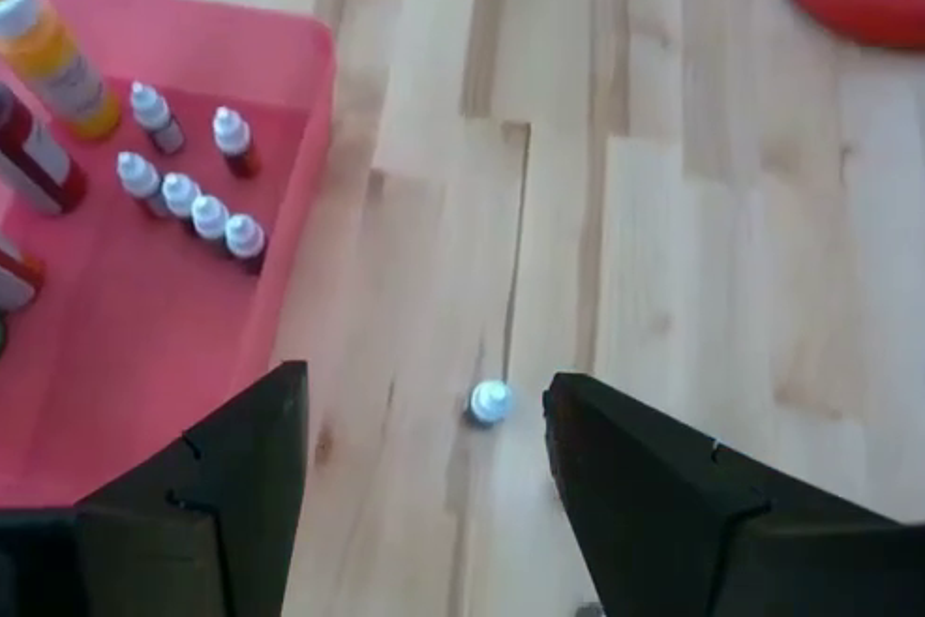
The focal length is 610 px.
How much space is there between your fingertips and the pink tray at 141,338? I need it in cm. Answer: ~24.6cm
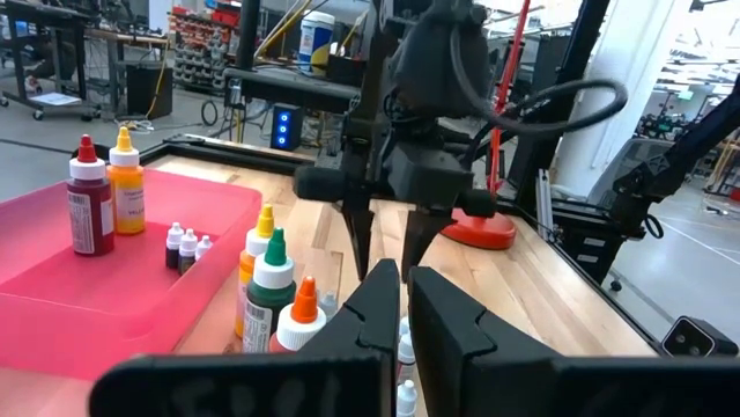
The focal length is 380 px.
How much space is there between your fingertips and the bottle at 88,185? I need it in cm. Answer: ~39.3cm
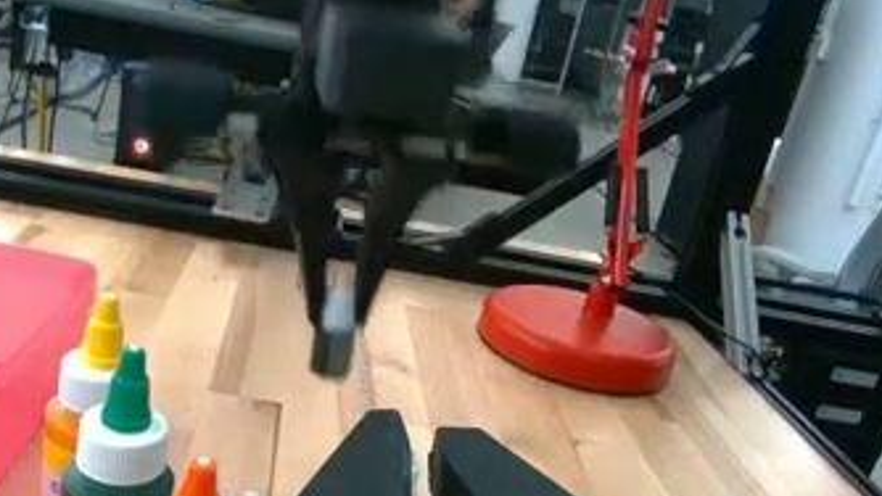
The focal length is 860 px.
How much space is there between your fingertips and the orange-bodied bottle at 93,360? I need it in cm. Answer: ~20.5cm
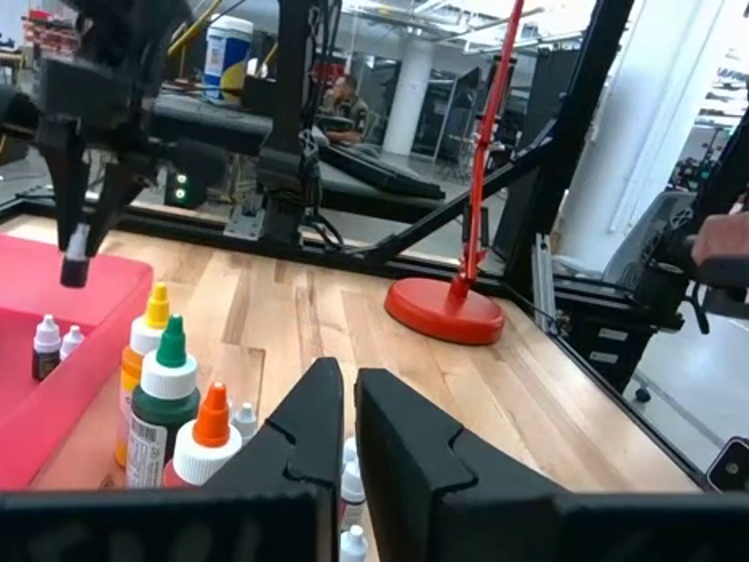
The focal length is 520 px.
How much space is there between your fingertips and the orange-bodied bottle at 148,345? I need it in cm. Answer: ~20.4cm
